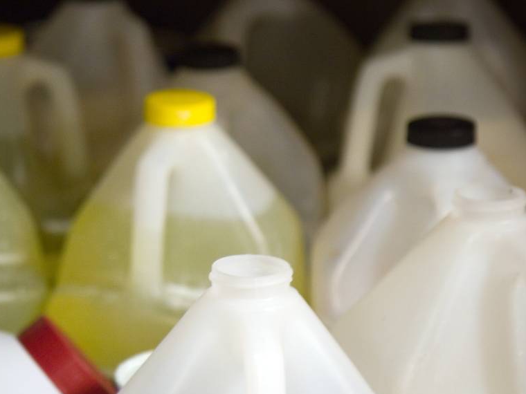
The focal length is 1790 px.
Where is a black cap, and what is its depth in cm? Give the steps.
Pixel: (441, 132)
Edges: (407, 132), (473, 133)
Span in the image = √((473 − 407)² + (133 − 132)²) = 66 px
Physical span ≈ 3.8 cm
Depth = focal length × physical span / span in the image = 1790 × 3.8 / 66 = 103.1 cm
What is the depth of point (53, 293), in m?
1.123
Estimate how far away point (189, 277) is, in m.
1.073
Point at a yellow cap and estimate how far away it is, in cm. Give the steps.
Pixel: (179, 108)
Edges: (145, 108), (214, 108)
Span in the image = 214 − 145 = 69 px
Physical span ≈ 4.1 cm
Depth = focal length × physical span / span in the image = 1790 × 4.1 / 69 = 106.4 cm
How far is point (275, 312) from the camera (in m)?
0.848
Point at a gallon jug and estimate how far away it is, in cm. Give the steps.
Pixel: (165, 229)
Edges: (75, 343), (232, 142)
Span in the image = √((232 − 75)² + (343 − 142)²) = 255 px
Physical span ≈ 15.3 cm
Depth = focal length × physical span / span in the image = 1790 × 15.3 / 255 = 107.4 cm
